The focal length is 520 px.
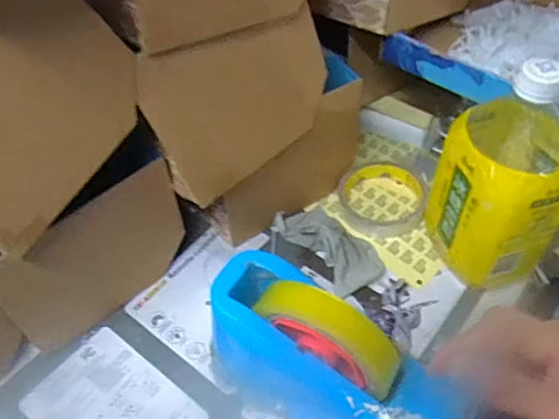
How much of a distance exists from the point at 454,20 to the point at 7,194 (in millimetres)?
454

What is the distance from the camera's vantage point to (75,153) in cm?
33.9

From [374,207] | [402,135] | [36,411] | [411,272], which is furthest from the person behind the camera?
[402,135]

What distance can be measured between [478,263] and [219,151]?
0.232 metres

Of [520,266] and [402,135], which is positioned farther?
[402,135]

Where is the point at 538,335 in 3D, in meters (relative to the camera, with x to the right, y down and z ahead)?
(0.153, 0.075, 0.306)

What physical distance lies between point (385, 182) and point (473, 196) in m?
0.163

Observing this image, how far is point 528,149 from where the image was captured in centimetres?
43.4

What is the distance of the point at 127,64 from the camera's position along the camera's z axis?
0.342m

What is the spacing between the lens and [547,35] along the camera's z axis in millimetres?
503

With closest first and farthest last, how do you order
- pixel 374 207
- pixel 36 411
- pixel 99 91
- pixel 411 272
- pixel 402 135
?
pixel 99 91 → pixel 36 411 → pixel 411 272 → pixel 374 207 → pixel 402 135

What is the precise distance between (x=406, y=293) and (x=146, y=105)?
10.86 inches

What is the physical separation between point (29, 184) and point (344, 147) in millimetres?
297

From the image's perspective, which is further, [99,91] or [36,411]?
[36,411]

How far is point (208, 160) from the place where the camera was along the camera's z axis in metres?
0.395

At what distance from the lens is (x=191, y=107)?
1.227 feet

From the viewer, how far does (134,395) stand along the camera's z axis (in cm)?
41.6

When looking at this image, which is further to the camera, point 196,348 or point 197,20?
point 196,348

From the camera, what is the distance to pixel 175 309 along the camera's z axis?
0.465 m

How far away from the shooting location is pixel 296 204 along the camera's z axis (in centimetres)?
52.3

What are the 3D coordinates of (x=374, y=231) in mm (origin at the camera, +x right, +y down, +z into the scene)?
(93, 22, 510)

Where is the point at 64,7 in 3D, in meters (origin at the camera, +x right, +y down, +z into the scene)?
(-0.128, -0.120, 0.308)
